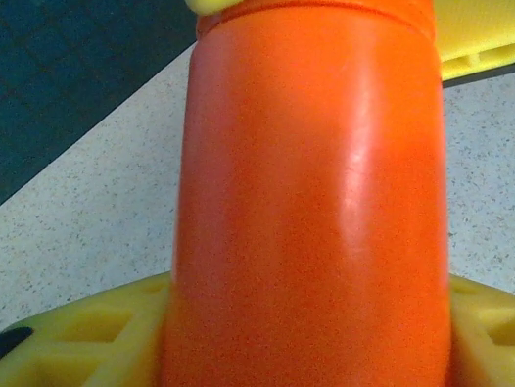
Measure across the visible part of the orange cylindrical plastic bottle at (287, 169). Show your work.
Real span ≈ 4.6 cm
Edges: (182, 169), (444, 169)
Span in pixels = 444 - 182 = 262 px
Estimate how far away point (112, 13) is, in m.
0.438
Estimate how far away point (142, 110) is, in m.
0.471
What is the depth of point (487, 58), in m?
0.101
